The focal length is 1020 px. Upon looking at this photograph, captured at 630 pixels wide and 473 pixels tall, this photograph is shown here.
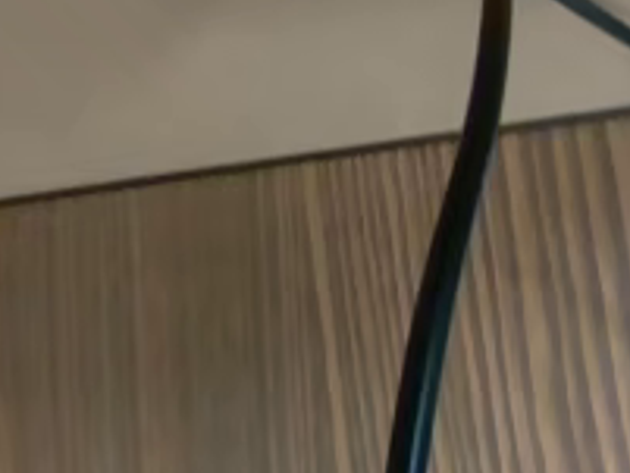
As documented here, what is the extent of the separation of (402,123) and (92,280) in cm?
13.3

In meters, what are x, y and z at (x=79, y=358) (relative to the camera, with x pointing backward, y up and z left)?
(-0.373, -0.044, 0.084)

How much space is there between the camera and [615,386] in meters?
0.326

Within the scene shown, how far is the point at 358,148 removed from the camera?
0.345 metres

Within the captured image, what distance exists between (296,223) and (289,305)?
28 millimetres

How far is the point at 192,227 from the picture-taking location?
0.366m

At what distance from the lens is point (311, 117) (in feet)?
0.945

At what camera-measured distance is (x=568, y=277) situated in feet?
1.090

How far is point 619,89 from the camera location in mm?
285

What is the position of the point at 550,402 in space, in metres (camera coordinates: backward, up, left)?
(-0.331, -0.055, -0.078)

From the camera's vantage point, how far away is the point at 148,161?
330 mm

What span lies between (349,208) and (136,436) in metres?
0.112

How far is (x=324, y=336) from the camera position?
0.351 m

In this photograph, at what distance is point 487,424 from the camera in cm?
33.5

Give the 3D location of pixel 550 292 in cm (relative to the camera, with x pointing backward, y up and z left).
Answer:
(-33.3, -1.9, -7.9)
